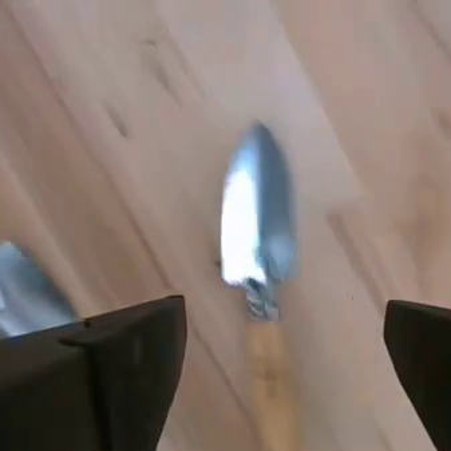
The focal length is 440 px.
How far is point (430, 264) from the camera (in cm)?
19.7
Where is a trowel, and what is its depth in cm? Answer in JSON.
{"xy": [3, 301], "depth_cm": 18.8}
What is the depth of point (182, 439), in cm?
20.2
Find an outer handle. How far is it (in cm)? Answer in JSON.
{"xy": [275, 396], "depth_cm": 20.2}
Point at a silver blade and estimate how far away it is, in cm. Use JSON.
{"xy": [256, 232], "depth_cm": 18.7}
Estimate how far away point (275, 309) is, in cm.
19.6
